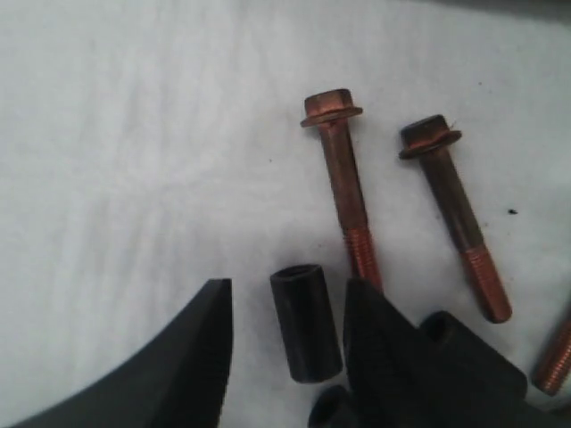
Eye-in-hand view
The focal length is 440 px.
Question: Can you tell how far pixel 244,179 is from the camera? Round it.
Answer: ~17 centimetres

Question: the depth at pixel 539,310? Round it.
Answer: ~17 centimetres

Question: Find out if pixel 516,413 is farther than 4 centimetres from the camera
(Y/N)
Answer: Y

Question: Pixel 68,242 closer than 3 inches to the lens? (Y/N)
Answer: N

